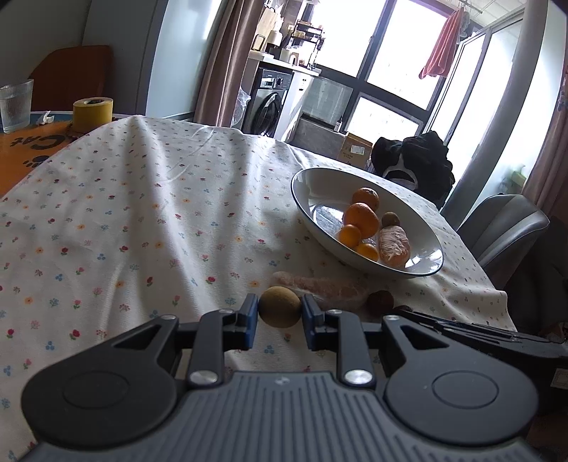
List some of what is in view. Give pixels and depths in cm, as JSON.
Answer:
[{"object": "small tan round fruit", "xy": [279, 311], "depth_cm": 13.0}, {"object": "white bowl", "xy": [419, 220], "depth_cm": 33.8}, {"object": "floral tablecloth", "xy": [141, 220], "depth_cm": 21.8}, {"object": "peeled citrus segment", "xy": [393, 245], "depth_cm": 28.9}]

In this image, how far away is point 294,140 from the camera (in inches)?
110.30

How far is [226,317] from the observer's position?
0.327ft

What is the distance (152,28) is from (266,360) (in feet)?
3.292

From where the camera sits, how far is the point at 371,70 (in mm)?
2205

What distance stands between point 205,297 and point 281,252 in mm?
91

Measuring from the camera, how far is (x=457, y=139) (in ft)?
4.791

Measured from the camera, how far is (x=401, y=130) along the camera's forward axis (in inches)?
97.13

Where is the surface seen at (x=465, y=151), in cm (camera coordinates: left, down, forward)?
(-117.3, -54.2, 130.5)

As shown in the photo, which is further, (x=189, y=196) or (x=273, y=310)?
(x=189, y=196)

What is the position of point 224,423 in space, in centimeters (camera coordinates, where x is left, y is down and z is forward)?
(1.2, 3.8, 4.4)

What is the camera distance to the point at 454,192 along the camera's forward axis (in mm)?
1146

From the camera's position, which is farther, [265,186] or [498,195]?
[498,195]

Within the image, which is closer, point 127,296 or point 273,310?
point 273,310

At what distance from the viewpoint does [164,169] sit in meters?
0.298

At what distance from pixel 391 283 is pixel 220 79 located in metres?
1.139

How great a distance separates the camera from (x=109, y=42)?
645 mm

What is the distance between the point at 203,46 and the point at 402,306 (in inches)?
45.98
